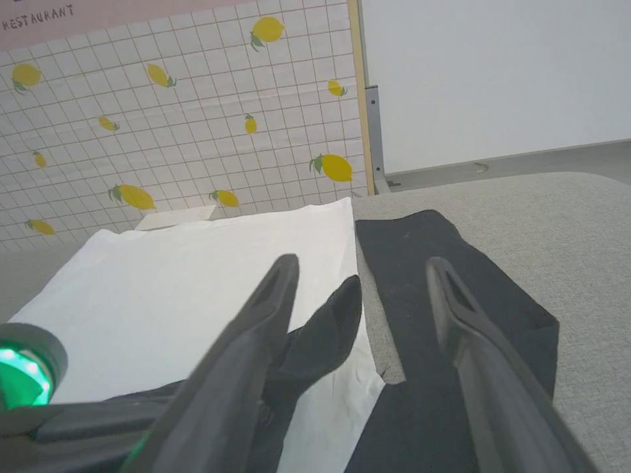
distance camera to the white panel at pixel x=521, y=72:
91.9 centimeters
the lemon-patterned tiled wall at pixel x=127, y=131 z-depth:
89.1 centimeters
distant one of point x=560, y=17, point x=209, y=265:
Point x=560, y=17
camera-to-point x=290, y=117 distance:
85.3 centimeters
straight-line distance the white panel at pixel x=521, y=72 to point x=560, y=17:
16.8 centimeters
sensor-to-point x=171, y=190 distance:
98.8 centimeters
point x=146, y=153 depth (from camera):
92.3 centimeters
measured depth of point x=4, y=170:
96.5 centimeters
